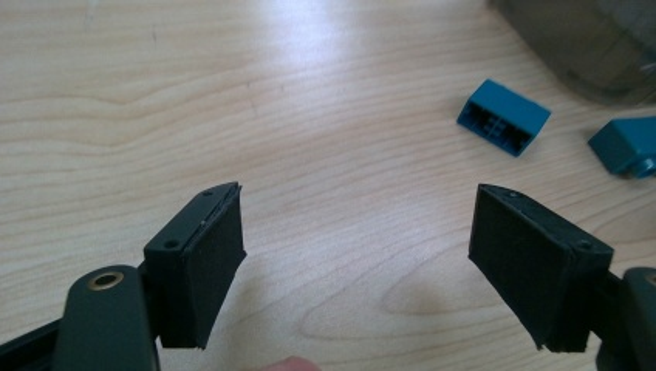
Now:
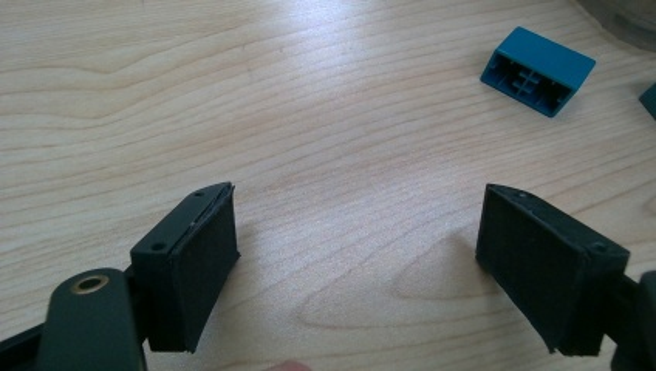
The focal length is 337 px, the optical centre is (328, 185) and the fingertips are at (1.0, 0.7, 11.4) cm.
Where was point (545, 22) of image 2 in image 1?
[511, 73]
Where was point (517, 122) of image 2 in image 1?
[487, 160]
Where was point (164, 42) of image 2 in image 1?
[176, 77]
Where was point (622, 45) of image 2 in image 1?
[574, 96]
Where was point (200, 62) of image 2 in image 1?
[209, 97]
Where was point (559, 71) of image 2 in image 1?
[521, 119]
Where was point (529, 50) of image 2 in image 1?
[497, 99]
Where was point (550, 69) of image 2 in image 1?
[514, 117]
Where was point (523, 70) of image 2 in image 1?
[492, 117]
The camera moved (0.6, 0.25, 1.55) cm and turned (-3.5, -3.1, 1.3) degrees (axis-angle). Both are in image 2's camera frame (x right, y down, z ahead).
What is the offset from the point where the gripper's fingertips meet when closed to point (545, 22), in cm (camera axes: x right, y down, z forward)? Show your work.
In image 1: (511, 73)
Lens distortion: small
Without the rotation = (511, 73) rotated by (3.5, 3.1, -1.3) degrees = (537, 41)
Parallax in y = 41 − 22 = 19 px
Pixels from centre = 41 − 185 = -144 px
Depth = (focal length × move down − pixels from centre × move ahead) ÷ parallax = (337 × 0.25 − (-144) × 1.55) ÷ 19 = (84.25 − (-223.2)) ÷ 19 = 307.45 ÷ 19 = 16.2 cm
Right of the camera ≈ 10.6 cm
Down from the camera ≈ -8.0 cm
Offset = (right, down, depth) − fingertips = (10.6, -8.0, 16.2) − (1.0, 0.7, 11.4) = (9.6, -8.7, 4.8) cm
Between the fingers? no
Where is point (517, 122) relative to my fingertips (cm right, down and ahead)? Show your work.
In image 1: (487, 160)
Lens distortion: small
Without the rotation = (487, 160) rotated by (3.5, 3.1, -1.3) degrees = (510, 134)
Parallax in y = 134 − 122 = 12 px
Pixels from centre = 134 − 185 = -51 px
Depth = (focal length × move down − pixels from centre × move ahead) ÷ parallax = (337 × 0.25 − (-51) × 1.55) ÷ 12 = (84.25 − (-79.05)) ÷ 12 = 163.3 ÷ 12 = 13.6 cm
Right of the camera = (x − centre x) × depth ÷ focal length = (517 − 328) × 13.6 ÷ 337 = 7.6 cm
Down from the camera = (y − centre y) × depth ÷ focal length = (122 − 185) × 13.6 ÷ 337 = -2.5 cm
Offset = (right, down, depth) − fingertips = (7.6, -2.5, 13.6) − (1.0, 0.7, 11.4) = (6.6, -3.2, 2.2) cm
Between the fingers? no
